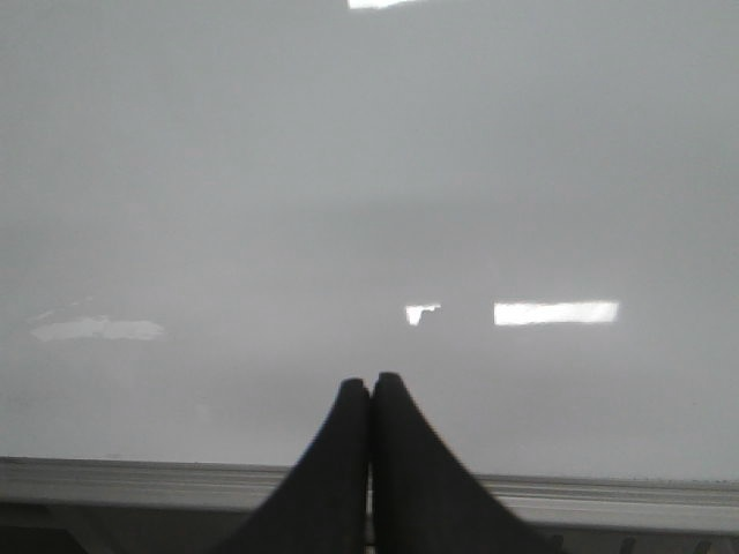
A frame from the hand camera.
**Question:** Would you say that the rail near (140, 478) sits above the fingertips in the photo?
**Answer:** no

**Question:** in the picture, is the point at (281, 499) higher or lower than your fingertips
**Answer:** lower

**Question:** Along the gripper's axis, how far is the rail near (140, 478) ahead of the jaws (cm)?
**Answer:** 11.5

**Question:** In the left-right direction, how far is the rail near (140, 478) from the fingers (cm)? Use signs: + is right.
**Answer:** -10.7

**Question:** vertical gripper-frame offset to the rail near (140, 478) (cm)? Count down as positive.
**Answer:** 11.4

